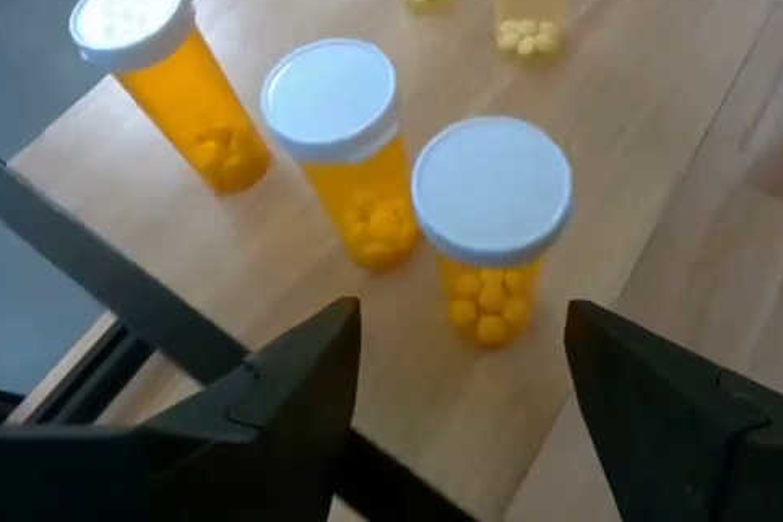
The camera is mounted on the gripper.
Q: If the camera faces along -z, as in OpenGL, which would have the larger z coordinate, the white-capped translucent orange bottle at column 540, row 0 or the white cap at column 330, row 108?
A: the white cap
Q: Suppose a pointer is wrongly resting on the white-capped translucent orange bottle at column 540, row 0 instead of the white cap at column 330, row 108. To fix it, should it slide left or right in the picture?
A: left
Q: In a mirrored, selfie-style preview of this shot, which way from the white-capped translucent orange bottle at column 540, row 0 is the yellow medicine bottle at column 135, row 33: left or right?
A: right
Q: A robot must reject the incorrect claim about distance to the camera. Which does it reject: the white-capped translucent orange bottle at column 540, row 0 is nearer or the white cap at column 330, row 108 is nearer?
A: the white-capped translucent orange bottle is nearer
Q: Hauling the white cap at column 330, row 108 over to the yellow medicine bottle at column 135, row 33, which side of the white cap at column 330, row 108 is the trailing side, right or left?
A: right
Q: Compared with the white cap at column 330, row 108, does the white-capped translucent orange bottle at column 540, row 0 have more room between it and the photo's top edge?
A: no
